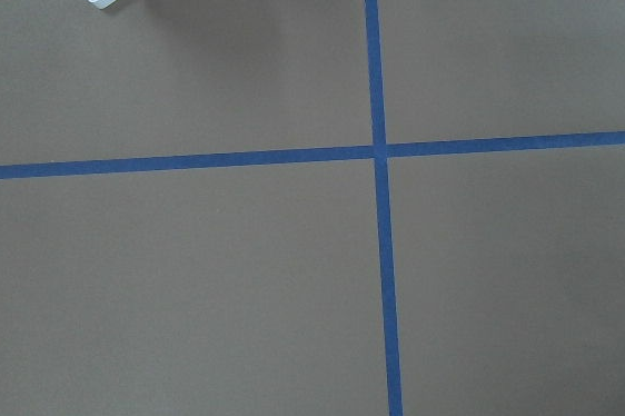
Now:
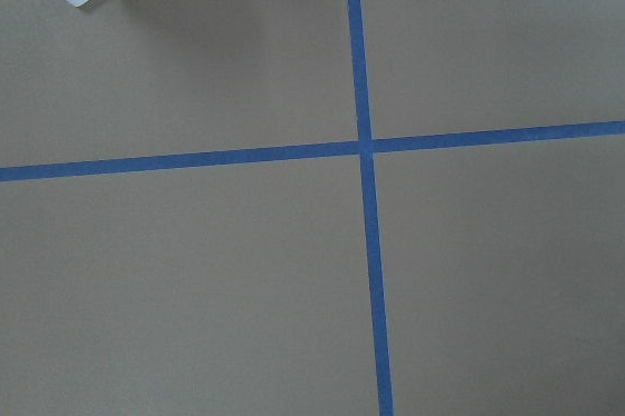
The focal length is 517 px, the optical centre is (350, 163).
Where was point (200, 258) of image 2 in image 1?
[216, 257]
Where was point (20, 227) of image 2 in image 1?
[39, 223]
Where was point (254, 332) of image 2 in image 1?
[266, 331]
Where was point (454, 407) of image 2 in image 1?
[462, 410]
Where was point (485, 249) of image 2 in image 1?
[495, 254]
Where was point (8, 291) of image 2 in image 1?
[25, 286]
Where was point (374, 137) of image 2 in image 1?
[388, 142]
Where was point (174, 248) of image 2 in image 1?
[190, 247]
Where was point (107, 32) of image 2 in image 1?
[130, 34]
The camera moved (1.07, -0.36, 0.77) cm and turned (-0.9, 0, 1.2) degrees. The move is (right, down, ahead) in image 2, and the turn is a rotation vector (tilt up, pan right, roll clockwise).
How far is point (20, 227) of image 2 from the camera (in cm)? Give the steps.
Match in image 1: (39, 223)
Lens distortion: small
Without the rotation = (39, 223) rotated by (0.9, 0, -1.2) degrees = (41, 221)
Disparity in x = 41 - 20 = 21 px
Pixels from centre = 41 - 350 = -309 px
Depth = (focal length * move right - pixels from centre * move ahead) / disparity = (517 * 1.07 - (-309) * 0.77) / 21 = (553.19 - (-237.93)) / 21 = 791.12 / 21 = 37.7 cm
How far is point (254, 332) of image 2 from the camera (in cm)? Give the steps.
Match in image 1: (266, 331)
Lens distortion: small
Without the rotation = (266, 331) rotated by (0.9, 0, -1.2) degrees = (270, 324)
Disparity in x = 270 - 254 = 16 px
Pixels from centre = 270 - 350 = -80 px
Depth = (focal length * move right - pixels from centre * move ahead) / disparity = (517 * 1.07 - (-80) * 0.77) / 16 = (553.19 - (-61.6)) / 16 = 614.79 / 16 = 38.4 cm
